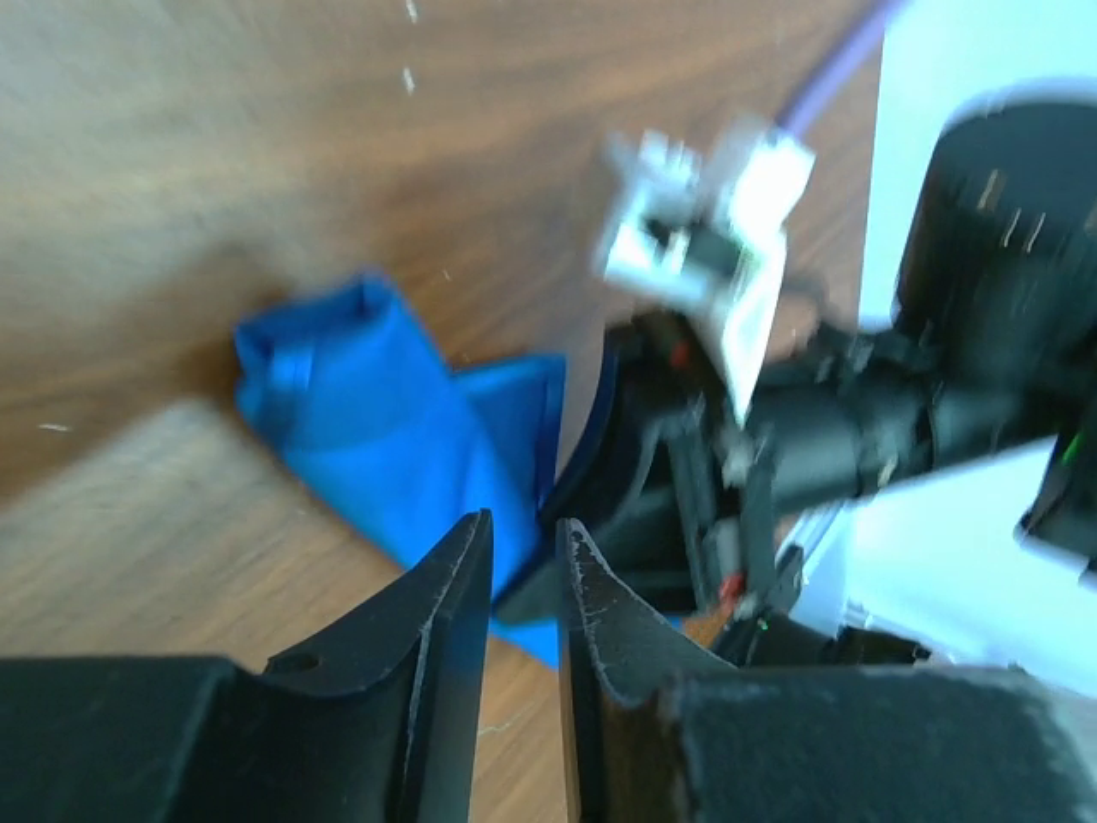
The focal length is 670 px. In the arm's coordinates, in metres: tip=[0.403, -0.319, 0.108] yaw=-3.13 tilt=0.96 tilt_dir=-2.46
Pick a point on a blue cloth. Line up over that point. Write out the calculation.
Blue cloth: pixel (408, 444)
Spot straight below the gripper: (362, 458)
Gap right in the picture ~ 0.016 m
Gap up in the picture ~ 0.001 m
Picture right, in the arm's axes = (cos(yaw), sin(yaw)) = (cos(-3.13), sin(-3.13)) = (-1.000, -0.012)
Picture up, in the arm's axes = (-sin(yaw), cos(yaw)) = (0.012, -1.000)
Move = gap right * picture right + gap up * picture up = 0.016 * (-1.000, -0.012) + 0.001 * (0.012, -1.000) = (-0.016, -0.001) m
New position = tip + move = (0.403, -0.319) + (-0.016, -0.001) = (0.387, -0.320) m
Distance to move = sqrt((-0.016)**2 + (-0.001)**2) = 0.016 m
Lined up already (within 0.02 m)? 0.016 < 0.02, so yes
